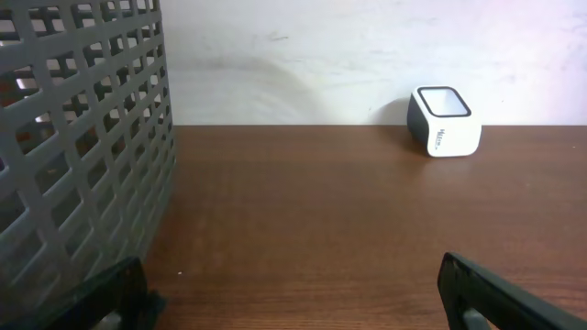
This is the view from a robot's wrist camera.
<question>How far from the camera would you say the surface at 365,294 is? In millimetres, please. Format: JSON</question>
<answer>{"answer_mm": 278}</answer>
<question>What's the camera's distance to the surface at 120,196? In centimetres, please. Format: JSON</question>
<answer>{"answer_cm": 23.6}</answer>
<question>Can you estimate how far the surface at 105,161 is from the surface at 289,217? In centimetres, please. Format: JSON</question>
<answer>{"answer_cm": 21.9}</answer>
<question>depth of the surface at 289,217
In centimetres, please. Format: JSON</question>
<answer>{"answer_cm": 37.4}</answer>
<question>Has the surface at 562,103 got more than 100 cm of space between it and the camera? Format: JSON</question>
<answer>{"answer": false}</answer>
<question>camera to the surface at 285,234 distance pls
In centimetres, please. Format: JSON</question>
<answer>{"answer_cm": 34.8}</answer>
